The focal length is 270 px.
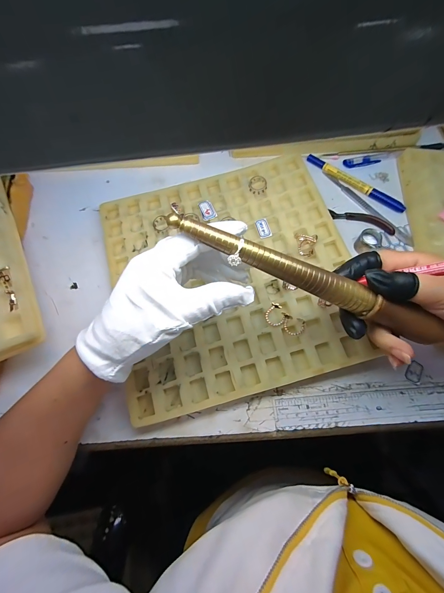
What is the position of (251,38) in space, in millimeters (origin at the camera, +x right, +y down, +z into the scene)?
(43, -381, 390)

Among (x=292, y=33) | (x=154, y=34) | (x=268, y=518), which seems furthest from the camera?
(x=154, y=34)

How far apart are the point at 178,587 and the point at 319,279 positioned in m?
0.221

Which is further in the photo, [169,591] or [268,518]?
[268,518]

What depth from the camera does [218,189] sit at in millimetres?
336

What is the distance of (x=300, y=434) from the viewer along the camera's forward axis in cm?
25.6

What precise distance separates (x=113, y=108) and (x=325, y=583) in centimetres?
60.2

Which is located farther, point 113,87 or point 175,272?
point 113,87

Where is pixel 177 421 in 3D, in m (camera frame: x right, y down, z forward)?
(-0.044, 0.122, 0.259)

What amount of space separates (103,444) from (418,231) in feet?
1.367

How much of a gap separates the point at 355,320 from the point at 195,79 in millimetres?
463

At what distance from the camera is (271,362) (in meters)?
0.266

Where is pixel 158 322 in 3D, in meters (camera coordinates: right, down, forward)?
(-0.043, 0.018, 0.179)

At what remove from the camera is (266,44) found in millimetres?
386

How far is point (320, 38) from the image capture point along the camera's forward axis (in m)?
0.344

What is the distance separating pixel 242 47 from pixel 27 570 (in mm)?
619

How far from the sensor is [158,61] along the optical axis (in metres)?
0.421

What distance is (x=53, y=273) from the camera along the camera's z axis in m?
0.311

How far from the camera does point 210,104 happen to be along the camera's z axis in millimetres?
453

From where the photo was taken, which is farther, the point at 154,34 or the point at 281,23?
the point at 154,34

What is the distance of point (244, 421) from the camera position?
258mm

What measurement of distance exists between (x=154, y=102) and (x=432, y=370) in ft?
1.811

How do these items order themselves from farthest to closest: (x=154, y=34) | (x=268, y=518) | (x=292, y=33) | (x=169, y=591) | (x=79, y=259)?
(x=154, y=34) → (x=292, y=33) → (x=79, y=259) → (x=268, y=518) → (x=169, y=591)
